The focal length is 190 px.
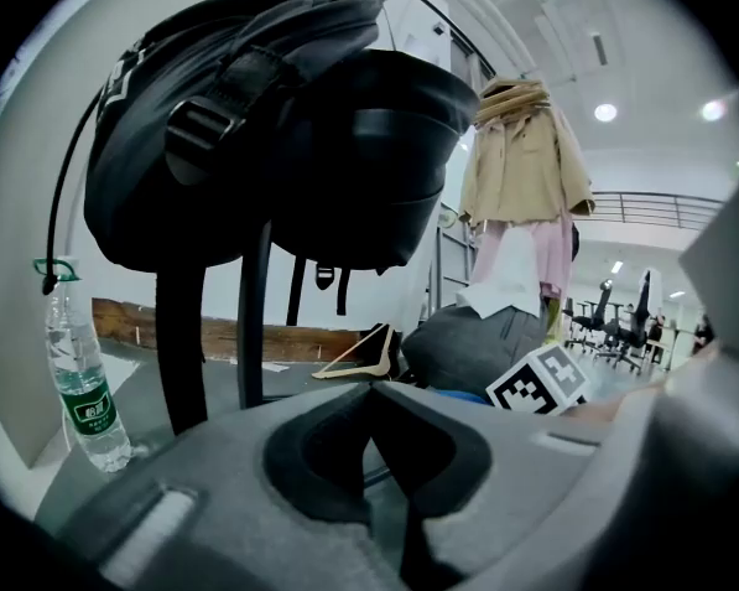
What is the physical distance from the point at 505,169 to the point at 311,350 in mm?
1118

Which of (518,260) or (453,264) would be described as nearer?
(518,260)

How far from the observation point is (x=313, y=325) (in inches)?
27.85

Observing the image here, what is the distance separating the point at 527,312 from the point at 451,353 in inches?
9.45

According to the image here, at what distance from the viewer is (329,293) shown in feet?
2.384

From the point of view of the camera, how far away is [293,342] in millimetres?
667

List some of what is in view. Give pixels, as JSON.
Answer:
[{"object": "black backpack", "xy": [272, 117]}, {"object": "water bottle", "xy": [87, 377]}]

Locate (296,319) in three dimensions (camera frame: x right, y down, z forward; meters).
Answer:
(-0.132, 0.043, 0.324)

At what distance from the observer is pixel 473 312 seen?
42.1cm

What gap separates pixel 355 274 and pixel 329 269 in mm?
539

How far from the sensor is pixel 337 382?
2.046ft

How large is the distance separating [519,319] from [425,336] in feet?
0.766

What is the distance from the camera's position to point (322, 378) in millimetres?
615

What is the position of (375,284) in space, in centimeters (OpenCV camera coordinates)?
(2.8, -5.0, 83.0)

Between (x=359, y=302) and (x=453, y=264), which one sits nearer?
(x=359, y=302)

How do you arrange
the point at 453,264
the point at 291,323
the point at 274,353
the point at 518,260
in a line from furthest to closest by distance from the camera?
the point at 453,264, the point at 274,353, the point at 518,260, the point at 291,323

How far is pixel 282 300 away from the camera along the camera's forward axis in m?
0.638

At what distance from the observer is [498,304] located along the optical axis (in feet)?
1.351
